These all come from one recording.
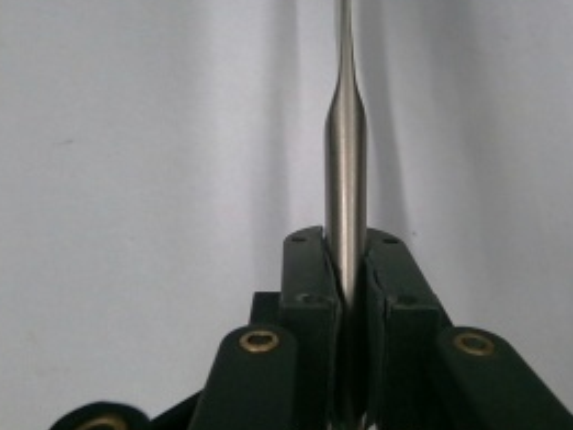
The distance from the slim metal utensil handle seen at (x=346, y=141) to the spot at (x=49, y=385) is 9.8 cm.
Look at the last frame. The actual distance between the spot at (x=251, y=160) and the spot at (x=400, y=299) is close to 8.0 cm.
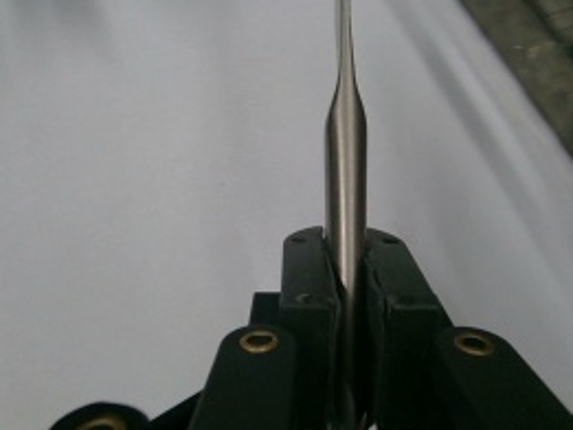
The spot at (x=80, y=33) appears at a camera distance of 23.1 cm.
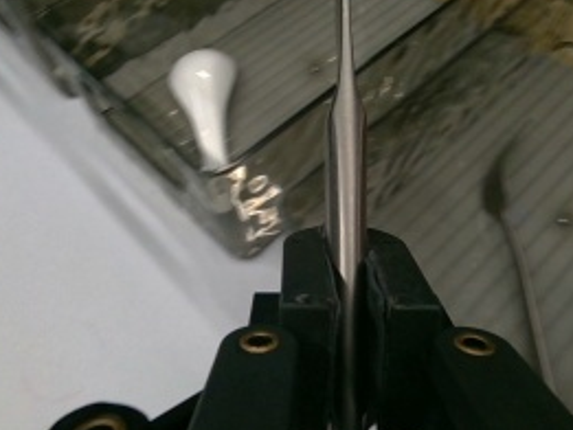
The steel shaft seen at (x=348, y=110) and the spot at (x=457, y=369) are 5.8 cm apart.
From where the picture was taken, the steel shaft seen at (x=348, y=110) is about 10.0 cm away.
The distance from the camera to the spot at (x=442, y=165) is 26.9 cm.
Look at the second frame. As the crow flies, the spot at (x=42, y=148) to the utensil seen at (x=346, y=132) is 15.7 cm.
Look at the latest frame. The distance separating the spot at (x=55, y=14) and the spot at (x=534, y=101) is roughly 28.8 cm.
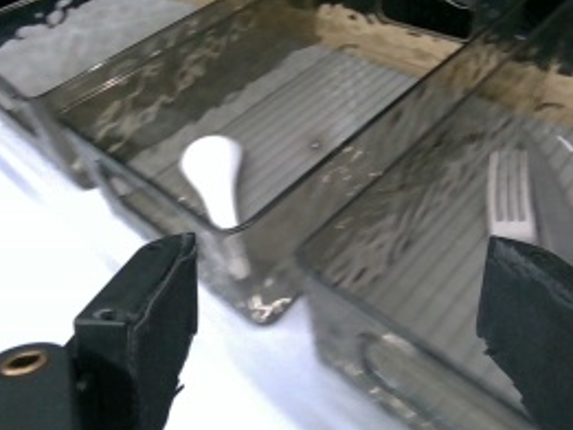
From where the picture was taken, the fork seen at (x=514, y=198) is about 27.9 cm away.
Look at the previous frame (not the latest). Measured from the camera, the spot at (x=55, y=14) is 27.8 cm away.
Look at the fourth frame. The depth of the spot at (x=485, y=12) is 32.3 cm.
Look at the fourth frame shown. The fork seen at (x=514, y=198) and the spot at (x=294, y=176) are 13.6 cm apart.
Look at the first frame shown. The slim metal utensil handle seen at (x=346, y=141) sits 9.4 cm from the camera.
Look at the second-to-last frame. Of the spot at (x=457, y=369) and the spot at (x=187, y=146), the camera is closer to the spot at (x=457, y=369).
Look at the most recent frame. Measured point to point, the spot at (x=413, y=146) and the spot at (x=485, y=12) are 17.0 cm apart.
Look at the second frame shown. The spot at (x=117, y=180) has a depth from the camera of 19.5 cm.
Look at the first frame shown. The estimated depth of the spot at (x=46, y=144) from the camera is 14.5 cm.
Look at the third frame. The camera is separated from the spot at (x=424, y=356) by 7.2 cm.
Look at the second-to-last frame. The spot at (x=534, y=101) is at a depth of 29.1 cm.
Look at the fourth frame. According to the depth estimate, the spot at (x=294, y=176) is 32.1 cm from the camera.
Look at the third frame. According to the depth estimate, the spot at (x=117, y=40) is 31.5 cm from the camera.
